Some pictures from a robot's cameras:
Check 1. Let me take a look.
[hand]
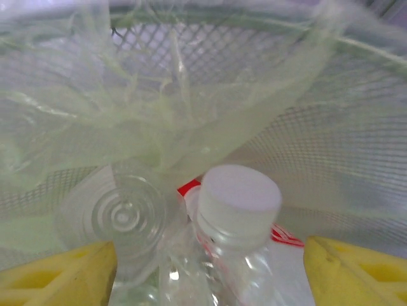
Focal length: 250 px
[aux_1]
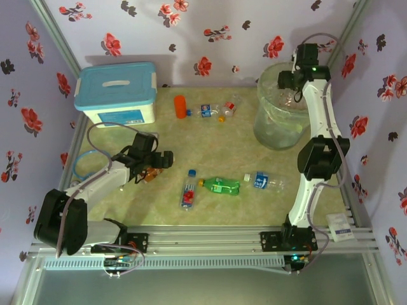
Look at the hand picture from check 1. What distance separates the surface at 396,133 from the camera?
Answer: 8.9 centimeters
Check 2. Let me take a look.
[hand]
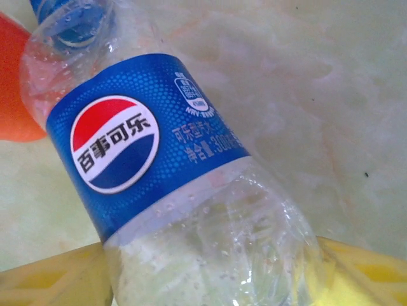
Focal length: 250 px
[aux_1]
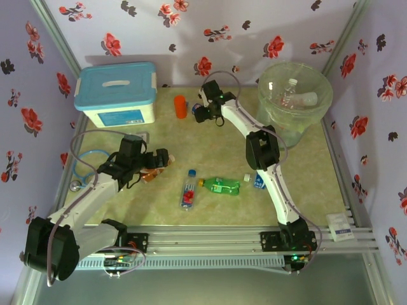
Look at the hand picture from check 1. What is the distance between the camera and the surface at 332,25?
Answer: 7.1 centimeters
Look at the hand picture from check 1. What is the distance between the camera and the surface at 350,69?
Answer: 8.0 centimeters
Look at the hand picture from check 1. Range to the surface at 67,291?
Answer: 6.4 centimeters
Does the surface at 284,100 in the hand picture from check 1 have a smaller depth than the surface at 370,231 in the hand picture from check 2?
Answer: yes
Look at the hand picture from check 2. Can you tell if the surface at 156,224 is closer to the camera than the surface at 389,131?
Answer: yes
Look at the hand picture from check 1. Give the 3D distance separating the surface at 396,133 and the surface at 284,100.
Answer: 4.2 centimeters
